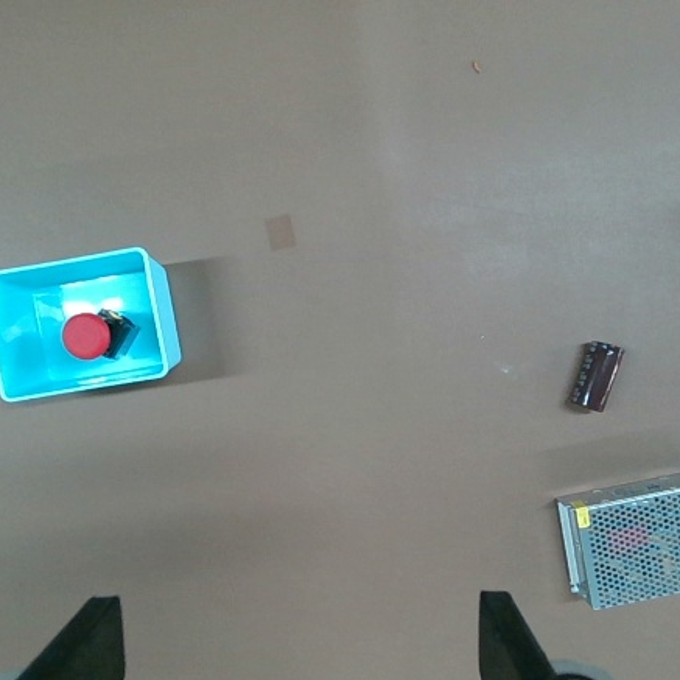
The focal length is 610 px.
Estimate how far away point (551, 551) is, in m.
0.58
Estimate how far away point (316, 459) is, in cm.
57.5
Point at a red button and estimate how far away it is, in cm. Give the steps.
Pixel: (86, 338)
Edge pixels: (63, 336), (109, 336)
Apparent span = 109 - 63 = 46 px
Physical span ≈ 3.8 cm
Distance = focal length × physical span / apparent span = 610 × 3.8 / 46 = 50.4 cm
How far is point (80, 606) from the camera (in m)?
0.59
